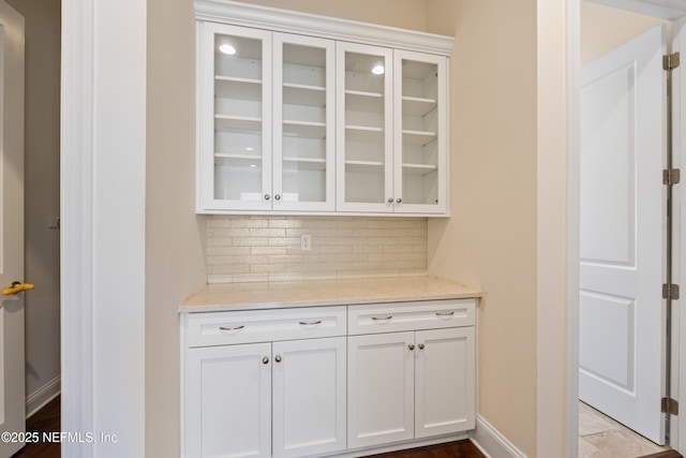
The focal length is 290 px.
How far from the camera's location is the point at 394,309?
161 centimetres

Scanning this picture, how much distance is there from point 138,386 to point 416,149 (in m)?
1.95

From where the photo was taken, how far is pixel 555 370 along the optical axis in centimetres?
128

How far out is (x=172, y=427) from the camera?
125cm

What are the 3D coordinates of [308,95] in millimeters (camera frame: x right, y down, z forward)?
(-223, -850, 1841)

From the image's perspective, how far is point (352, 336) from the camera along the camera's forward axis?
5.08ft

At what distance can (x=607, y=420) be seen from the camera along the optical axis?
1915 mm

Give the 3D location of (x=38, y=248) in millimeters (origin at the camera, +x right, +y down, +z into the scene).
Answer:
(-2082, 132, 1965)

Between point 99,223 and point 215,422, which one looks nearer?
point 99,223

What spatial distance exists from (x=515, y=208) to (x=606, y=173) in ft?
3.50

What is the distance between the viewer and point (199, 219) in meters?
1.74

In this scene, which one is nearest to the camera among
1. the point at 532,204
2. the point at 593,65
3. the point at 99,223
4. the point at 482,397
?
the point at 99,223

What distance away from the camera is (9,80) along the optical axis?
59.8 inches

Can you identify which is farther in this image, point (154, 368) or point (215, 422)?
point (215, 422)

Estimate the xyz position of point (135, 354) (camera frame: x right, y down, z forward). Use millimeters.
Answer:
(-689, 417, 957)

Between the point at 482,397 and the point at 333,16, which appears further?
the point at 333,16

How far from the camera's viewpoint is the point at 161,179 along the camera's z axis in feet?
3.71

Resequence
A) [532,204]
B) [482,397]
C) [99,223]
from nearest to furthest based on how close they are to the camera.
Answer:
[99,223]
[532,204]
[482,397]

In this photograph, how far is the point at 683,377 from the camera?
1587mm

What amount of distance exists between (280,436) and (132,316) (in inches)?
39.0

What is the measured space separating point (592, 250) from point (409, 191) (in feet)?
4.49

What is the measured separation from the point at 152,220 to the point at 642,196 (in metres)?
2.60

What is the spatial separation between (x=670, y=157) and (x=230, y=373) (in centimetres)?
270
